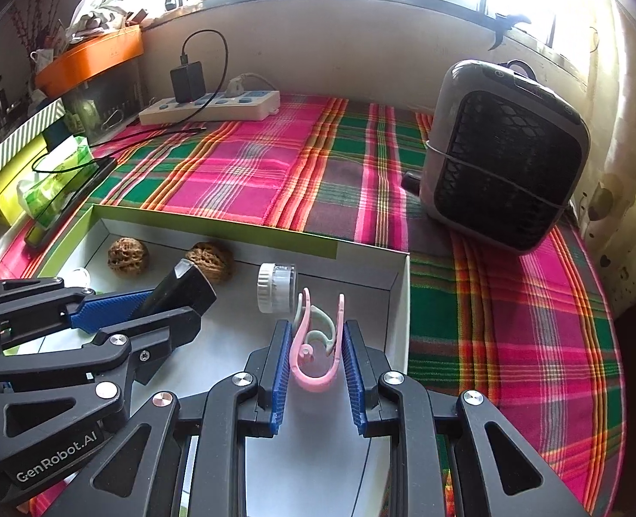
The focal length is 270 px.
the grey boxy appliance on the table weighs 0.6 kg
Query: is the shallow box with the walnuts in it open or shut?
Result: it's open, so you can see right inside.
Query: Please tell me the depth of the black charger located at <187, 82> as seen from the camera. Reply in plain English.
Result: Around 0.311 m.
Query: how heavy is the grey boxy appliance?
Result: it's 0.6 kg
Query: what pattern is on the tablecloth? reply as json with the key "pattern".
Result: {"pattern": "plaid"}
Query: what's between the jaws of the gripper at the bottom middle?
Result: a pink clip is between its blue-padded jaws.
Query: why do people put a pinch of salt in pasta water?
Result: it seasons the pasta as it cooks so it doesn't taste bland.
